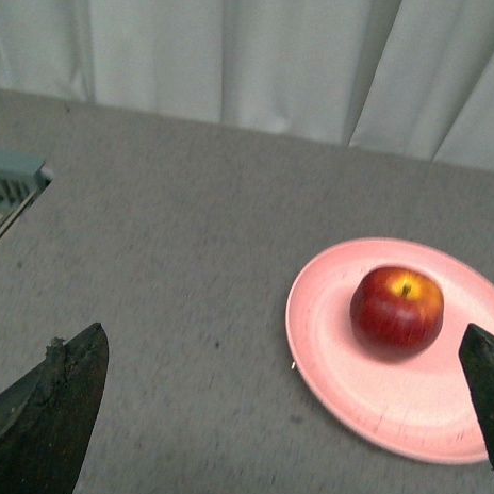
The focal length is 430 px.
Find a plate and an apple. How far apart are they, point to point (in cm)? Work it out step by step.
Plate: pixel (408, 404), depth ≈ 36.0 cm
Apple: pixel (396, 302), depth ≈ 34.0 cm
Difference in the image plane ≈ 9.0 cm
Depth difference = 36.0 - 34.0 = 2.0 cm
Straight-line distance = sqrt(difference in the image plane^2 + depth difference^2) = sqrt(9.0^2 + 2.0^2) = 9.2 cm
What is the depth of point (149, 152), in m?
0.604
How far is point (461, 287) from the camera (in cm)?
43.8
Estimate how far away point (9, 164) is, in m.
0.567
